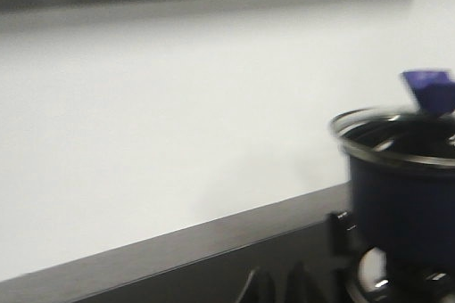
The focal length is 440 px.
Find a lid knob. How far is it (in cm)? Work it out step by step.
Location: (439, 95)
Edge pixels: (442, 70), (442, 114)
Apparent size = 114 - 70 = 44 px
Physical size ≈ 3.5 cm
Distance from the camera = focal length · physical size / apparent size = 440 · 3.5 / 44 = 35.0 cm
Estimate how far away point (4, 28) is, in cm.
42.1
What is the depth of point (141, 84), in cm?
49.2
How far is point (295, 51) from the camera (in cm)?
56.5
